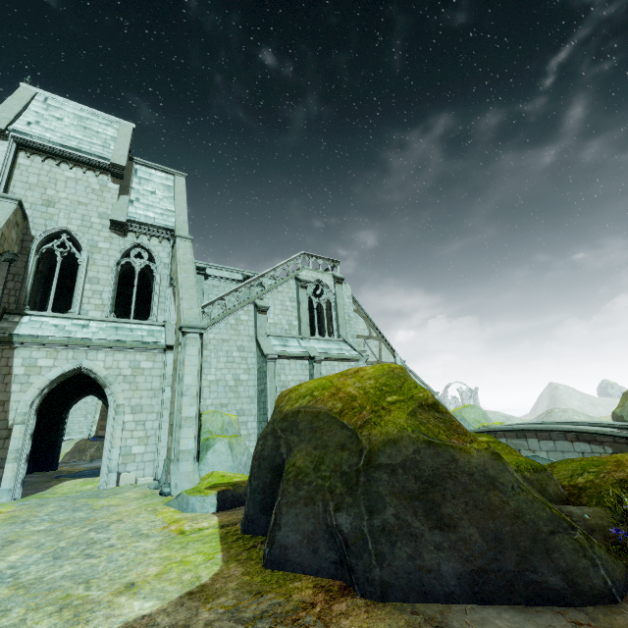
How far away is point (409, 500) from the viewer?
4.34 m

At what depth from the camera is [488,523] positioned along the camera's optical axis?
13.4 feet

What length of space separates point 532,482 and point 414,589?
11.5ft

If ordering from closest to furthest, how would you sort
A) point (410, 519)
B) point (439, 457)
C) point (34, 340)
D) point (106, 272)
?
point (410, 519) → point (439, 457) → point (34, 340) → point (106, 272)

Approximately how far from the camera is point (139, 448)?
44.4ft

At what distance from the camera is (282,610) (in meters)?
3.71

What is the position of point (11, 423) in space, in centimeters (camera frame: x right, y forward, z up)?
(-1128, 1170, -408)

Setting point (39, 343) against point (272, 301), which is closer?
point (39, 343)

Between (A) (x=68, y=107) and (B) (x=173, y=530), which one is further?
(A) (x=68, y=107)

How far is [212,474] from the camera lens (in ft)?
35.0

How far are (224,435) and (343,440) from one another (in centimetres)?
898

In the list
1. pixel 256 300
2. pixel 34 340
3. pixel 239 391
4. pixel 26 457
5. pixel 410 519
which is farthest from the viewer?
pixel 256 300

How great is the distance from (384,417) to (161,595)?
4.09 m

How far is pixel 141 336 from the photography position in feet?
48.8

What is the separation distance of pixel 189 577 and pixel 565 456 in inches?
695

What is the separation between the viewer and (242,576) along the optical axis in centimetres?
459

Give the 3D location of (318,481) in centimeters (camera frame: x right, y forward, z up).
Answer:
(7, 508, -271)

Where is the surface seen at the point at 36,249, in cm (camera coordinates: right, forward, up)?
(-1266, 1434, 294)

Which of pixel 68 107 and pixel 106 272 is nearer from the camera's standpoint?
pixel 106 272

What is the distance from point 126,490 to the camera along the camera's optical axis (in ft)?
38.7

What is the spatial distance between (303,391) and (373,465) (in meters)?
3.16

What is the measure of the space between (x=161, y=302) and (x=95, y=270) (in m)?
3.27

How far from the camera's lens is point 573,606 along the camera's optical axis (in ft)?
11.2
